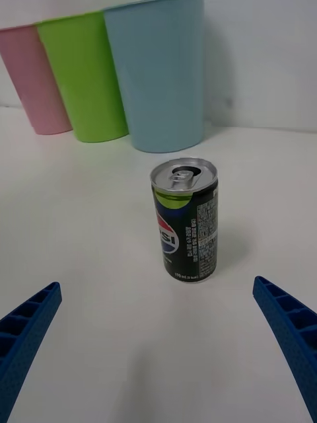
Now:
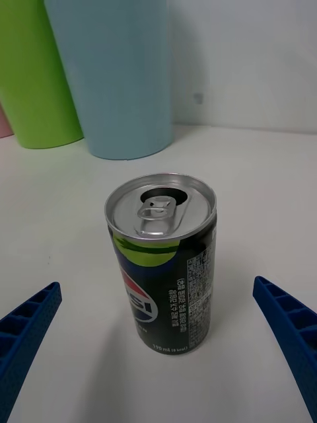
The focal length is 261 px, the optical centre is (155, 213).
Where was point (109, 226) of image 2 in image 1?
[153, 184]
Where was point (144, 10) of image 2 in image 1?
[184, 34]
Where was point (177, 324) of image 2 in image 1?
[191, 254]
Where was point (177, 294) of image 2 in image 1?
[191, 230]
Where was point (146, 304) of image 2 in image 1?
[172, 237]
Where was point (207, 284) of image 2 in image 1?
[211, 228]
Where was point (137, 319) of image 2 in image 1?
[165, 253]
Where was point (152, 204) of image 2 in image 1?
[178, 174]
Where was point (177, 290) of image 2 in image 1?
[191, 227]
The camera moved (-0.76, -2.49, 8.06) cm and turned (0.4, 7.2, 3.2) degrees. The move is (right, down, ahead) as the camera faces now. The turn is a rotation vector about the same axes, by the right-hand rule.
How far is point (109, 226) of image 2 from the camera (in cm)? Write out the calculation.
Match in image 1: (153, 184)
Lens distortion: small
With the camera's turn undone = (153, 184) rotated by (-0.4, -7.2, -3.2) degrees = (118, 187)
Disparity in y = 187 - 226 = -39 px
Pixels from centre = 187 - 213 = -26 px
Depth = (focal length * move down - pixels from centre * move ahead) / disparity = (261 * (-2.49) - (-26) * 8.06) / (-39) = (-649.89 - (-209.56)) / (-39) = -440.33 / (-39) = 11.3 cm
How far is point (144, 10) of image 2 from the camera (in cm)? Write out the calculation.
Match in image 1: (184, 34)
Lens distortion: too large to triangulate
Estimated depth ≈ 29.3 cm
